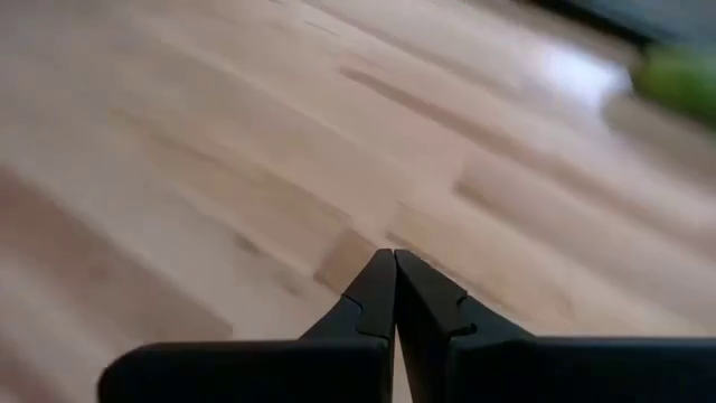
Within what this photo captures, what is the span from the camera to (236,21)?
282 mm

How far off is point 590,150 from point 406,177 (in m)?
0.127

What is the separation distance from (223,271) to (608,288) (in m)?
0.223

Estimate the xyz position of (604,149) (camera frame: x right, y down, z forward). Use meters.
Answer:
(0.162, -0.035, 0.243)

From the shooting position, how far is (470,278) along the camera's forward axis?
210 millimetres

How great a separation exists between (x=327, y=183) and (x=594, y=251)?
0.168 m

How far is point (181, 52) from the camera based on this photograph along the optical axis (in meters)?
0.270

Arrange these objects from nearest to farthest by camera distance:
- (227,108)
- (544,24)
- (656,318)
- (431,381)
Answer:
1. (431,381)
2. (656,318)
3. (227,108)
4. (544,24)

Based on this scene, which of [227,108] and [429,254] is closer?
[429,254]

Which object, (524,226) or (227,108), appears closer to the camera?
(524,226)

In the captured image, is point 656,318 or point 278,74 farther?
point 278,74

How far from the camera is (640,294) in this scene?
0.681 ft

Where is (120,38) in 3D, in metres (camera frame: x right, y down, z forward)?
(-0.187, -0.125, 0.274)

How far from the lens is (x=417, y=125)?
249mm

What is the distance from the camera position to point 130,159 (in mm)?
236

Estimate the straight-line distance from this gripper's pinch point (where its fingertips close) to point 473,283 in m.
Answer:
0.116

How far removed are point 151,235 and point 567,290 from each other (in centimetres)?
24.7

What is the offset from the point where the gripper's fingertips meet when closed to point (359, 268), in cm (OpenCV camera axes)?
(-1.4, 2.0, 10.3)

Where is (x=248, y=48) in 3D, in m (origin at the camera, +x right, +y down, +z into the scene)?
(-0.088, -0.116, 0.272)

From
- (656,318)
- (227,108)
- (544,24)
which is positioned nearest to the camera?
(656,318)

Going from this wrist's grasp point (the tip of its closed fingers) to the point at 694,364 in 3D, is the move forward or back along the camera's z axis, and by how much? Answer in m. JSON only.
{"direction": "back", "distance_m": 0.073}

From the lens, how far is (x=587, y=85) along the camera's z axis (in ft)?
0.863

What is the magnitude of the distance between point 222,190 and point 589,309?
0.229m

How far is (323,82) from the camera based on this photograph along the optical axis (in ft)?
0.857

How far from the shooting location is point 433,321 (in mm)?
66

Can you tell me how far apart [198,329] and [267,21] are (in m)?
0.228

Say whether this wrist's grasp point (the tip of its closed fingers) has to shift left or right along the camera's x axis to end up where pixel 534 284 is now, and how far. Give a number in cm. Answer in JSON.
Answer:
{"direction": "right", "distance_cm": 8.7}
